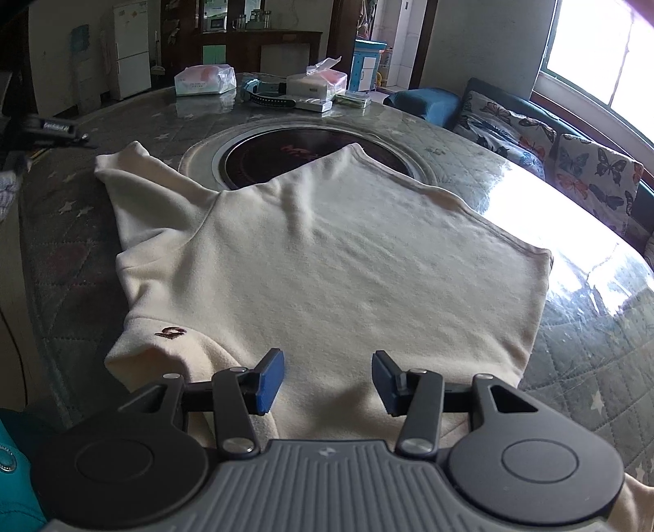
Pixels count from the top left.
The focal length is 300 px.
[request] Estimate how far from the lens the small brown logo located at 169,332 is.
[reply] 14.9 centimeters
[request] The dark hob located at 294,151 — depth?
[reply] 36.6 centimeters
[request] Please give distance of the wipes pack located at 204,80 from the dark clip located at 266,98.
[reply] 19.7 centimeters
